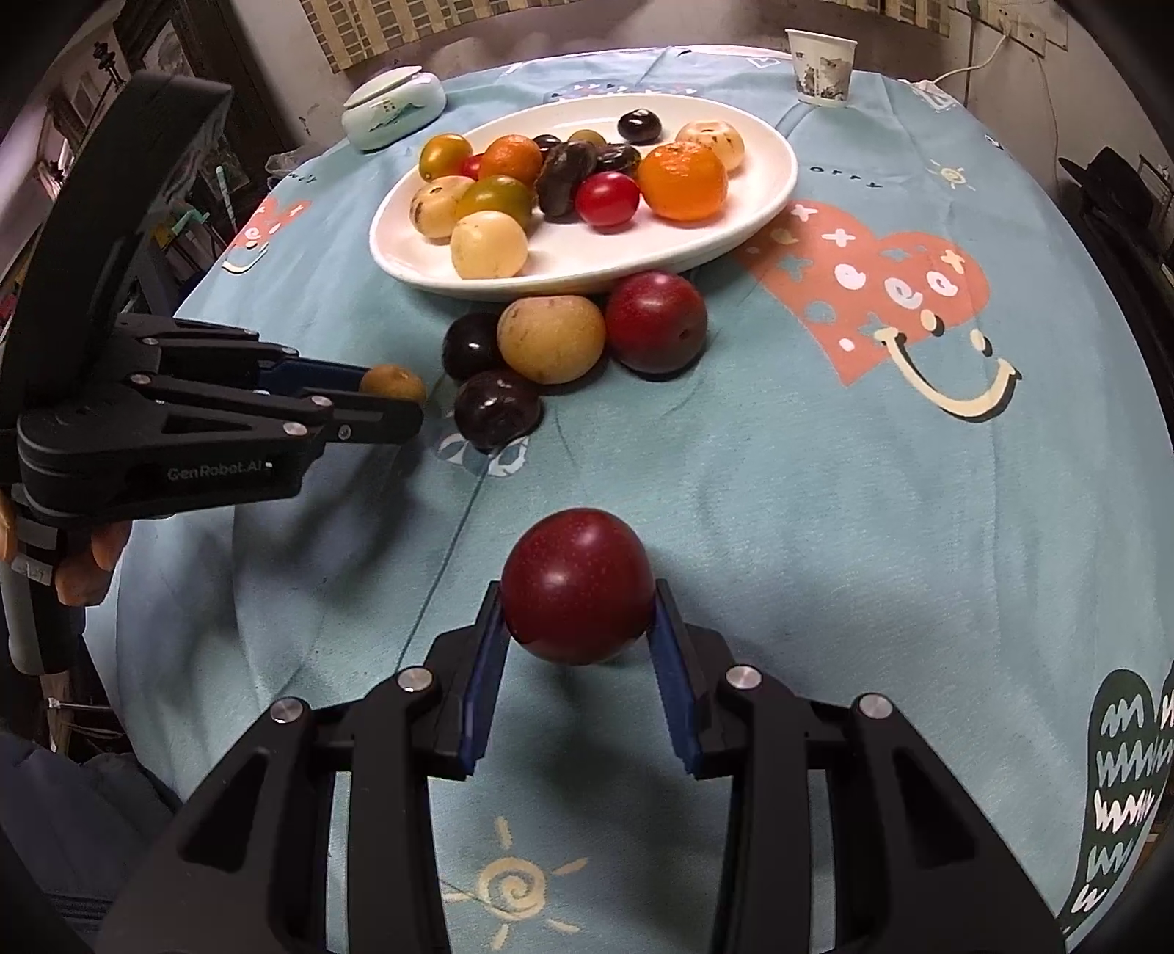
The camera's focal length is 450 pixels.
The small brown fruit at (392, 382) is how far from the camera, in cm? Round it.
Its depth is about 16 cm.
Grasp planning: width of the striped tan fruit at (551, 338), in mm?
About 40 mm.
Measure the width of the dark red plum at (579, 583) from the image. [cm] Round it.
It's about 4 cm across.
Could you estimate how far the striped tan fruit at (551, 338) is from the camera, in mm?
Estimated at 154 mm.
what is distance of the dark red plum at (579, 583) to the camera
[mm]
I'd say 100 mm.
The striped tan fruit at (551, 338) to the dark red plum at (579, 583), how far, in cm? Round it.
My estimate is 9 cm.
